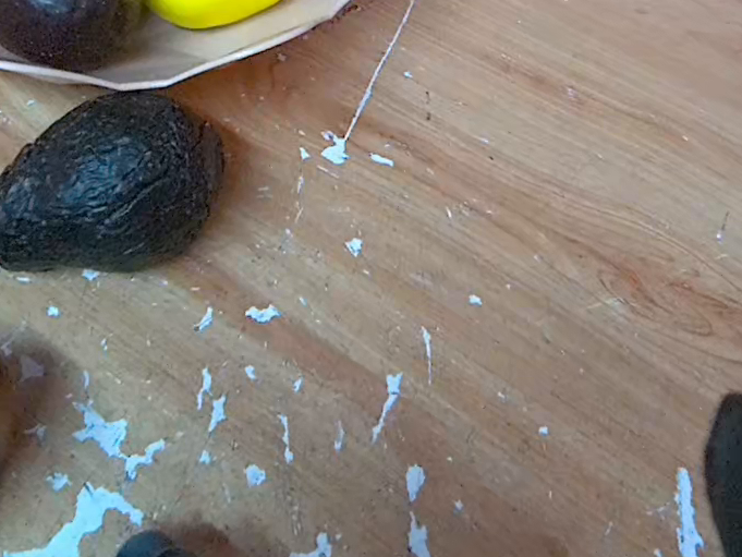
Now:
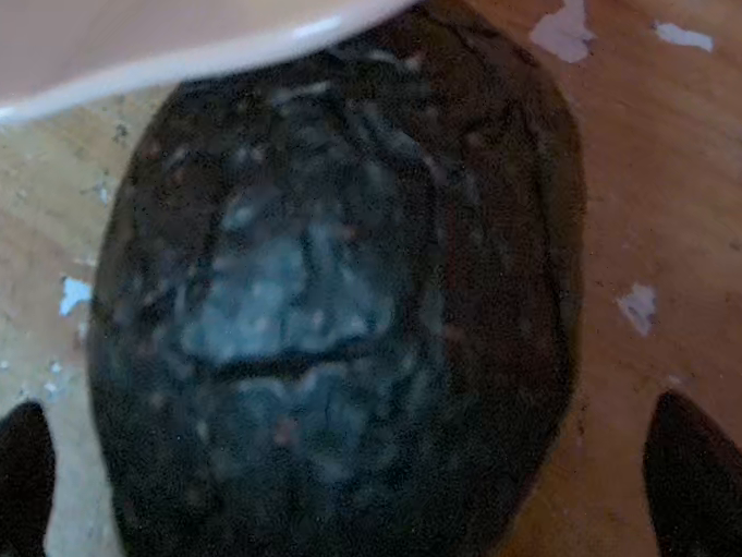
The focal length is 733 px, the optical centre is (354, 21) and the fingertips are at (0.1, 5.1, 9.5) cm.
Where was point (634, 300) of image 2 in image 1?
[352, 243]
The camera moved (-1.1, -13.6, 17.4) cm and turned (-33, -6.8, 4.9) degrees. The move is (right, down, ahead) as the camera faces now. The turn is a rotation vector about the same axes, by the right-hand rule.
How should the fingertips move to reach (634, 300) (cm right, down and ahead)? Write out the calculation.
In image 1: (352, 243)
Lens distortion: small
Corrected for the turn = (352, 243) rotated by (33, 6.8, -4.9) degrees = (442, -196)
Shift in y = -196 − 300 = -496 px
Pixels from centre = -196 − 21 = -217 px
Depth = (focal length × move down − pixels from centre × move ahead) ÷ shift = (733 × (-13.6) − (-217) × 17.4) ÷ (-496) = (-9968.8 − (-3775.8)) ÷ (-496) = -6193 ÷ (-496) = 12.5 cm
Right of the camera ≈ 4.8 cm
Down from the camera ≈ 4.4 cm
Offset = (right, down, depth) − fingertips = (4.8, 4.4, 12.5) − (0.1, 5.1, 9.5) = (4.7, -0.7, 3.0) cm
Between the fingers? no
